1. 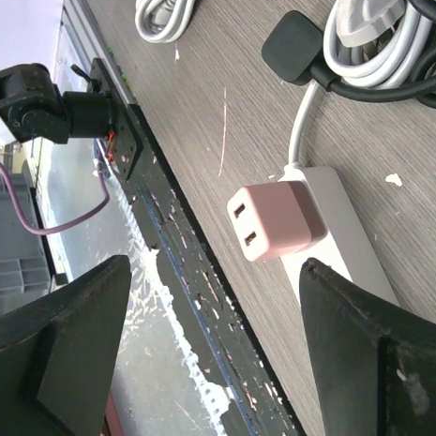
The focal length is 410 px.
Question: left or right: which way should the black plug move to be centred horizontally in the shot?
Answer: left

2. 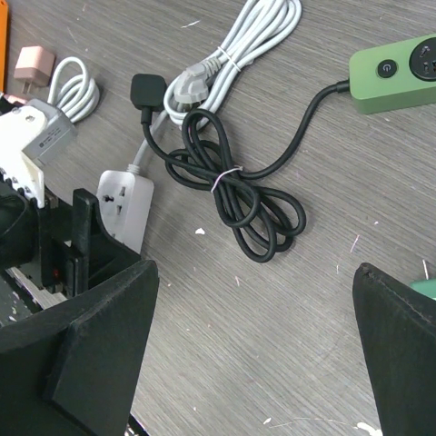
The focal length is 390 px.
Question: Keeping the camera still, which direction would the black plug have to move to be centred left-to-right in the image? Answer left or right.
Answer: right

